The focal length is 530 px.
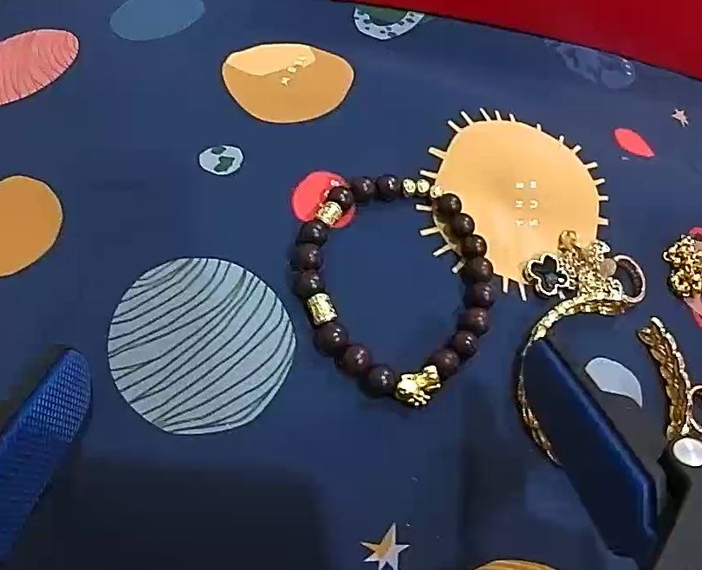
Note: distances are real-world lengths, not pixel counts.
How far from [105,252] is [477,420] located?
4.33 inches

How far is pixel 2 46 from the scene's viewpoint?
0.564 feet

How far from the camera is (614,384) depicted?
5.65 inches

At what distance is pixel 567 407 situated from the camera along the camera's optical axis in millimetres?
98

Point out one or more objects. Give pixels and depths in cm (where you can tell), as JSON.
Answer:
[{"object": "dark bead bracelet", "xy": [393, 284]}, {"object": "navy planet-print sheet", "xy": [172, 111], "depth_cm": 16.6}]

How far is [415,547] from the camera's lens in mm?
115

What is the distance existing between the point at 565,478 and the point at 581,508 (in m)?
0.010

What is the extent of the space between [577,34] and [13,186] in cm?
24.8

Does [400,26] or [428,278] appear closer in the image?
[428,278]

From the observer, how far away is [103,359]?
12.3 cm

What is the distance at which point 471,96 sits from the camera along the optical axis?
193 millimetres

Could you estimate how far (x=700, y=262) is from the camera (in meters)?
0.169

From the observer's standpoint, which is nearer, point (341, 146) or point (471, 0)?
point (341, 146)

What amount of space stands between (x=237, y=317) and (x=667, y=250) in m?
0.151

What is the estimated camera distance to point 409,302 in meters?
0.147

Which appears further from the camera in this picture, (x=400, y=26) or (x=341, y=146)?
(x=400, y=26)

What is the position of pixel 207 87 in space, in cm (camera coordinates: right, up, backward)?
(-5.0, 6.9, -17.3)

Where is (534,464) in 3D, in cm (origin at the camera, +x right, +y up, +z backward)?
(4.8, -4.8, -12.9)
